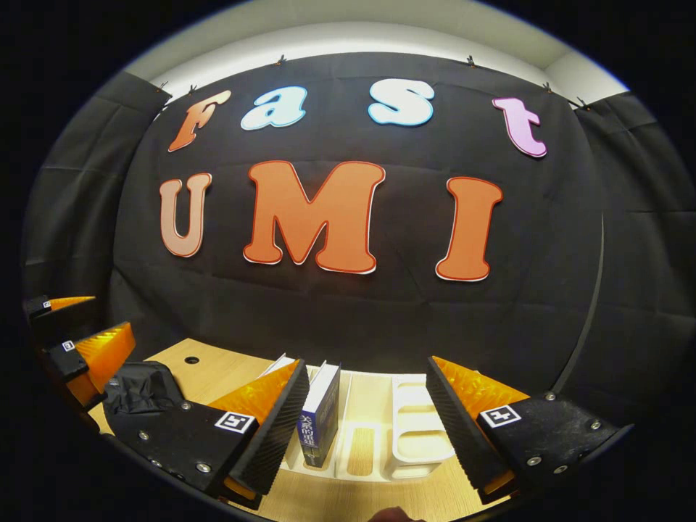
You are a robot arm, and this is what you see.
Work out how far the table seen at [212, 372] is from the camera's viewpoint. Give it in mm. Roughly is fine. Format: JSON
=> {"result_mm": 580}
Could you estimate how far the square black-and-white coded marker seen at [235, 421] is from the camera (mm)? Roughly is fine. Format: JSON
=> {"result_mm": 63}
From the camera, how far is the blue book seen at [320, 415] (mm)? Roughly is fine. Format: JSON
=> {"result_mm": 259}
